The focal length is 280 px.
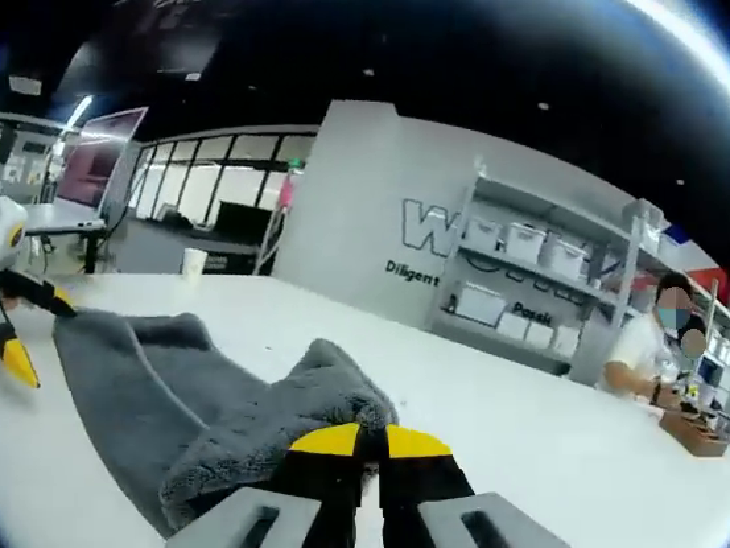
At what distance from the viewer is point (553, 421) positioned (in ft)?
1.350

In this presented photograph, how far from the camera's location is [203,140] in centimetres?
406.8

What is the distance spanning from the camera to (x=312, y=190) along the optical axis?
9.285ft

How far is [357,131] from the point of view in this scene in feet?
9.109

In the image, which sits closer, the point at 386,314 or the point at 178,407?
the point at 178,407

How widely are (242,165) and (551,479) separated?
4632 millimetres

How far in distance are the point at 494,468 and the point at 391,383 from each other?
23.0 centimetres

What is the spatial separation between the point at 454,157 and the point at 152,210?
536.9 centimetres

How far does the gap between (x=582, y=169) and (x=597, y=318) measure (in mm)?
1538

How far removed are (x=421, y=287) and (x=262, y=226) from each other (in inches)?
74.67

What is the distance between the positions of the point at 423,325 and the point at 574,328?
145.0 centimetres

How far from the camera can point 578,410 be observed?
1.658ft

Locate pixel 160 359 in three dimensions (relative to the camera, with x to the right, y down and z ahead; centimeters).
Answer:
(-24.9, 9.9, 26.1)

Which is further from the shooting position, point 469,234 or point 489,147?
point 489,147

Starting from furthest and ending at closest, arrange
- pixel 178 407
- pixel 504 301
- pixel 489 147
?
pixel 489 147
pixel 504 301
pixel 178 407

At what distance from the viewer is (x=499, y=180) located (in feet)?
6.224

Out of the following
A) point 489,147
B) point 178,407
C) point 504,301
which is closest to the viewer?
point 178,407

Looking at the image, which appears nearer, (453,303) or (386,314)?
(453,303)

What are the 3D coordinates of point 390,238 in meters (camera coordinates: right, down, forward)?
(0.245, -0.349, 2.719)

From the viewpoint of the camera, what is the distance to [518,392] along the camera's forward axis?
0.550 metres

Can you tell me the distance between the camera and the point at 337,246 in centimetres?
278.5

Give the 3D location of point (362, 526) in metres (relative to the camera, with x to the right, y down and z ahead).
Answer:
(-0.001, 0.186, 0.145)

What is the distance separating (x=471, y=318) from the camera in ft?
6.909
